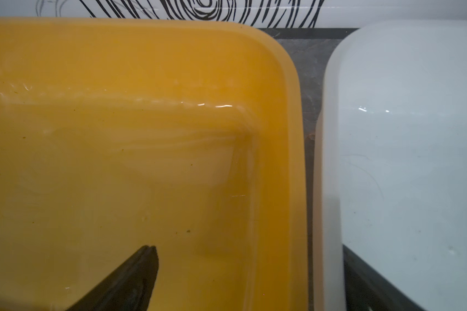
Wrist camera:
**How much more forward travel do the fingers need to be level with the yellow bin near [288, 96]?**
About 4.2 centimetres.

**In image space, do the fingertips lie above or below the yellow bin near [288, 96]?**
Below.

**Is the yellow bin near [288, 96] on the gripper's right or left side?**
Right.

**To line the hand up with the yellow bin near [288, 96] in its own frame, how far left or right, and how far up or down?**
2.6 centimetres right / 6.6 centimetres up.

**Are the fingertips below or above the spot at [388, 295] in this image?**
Above.

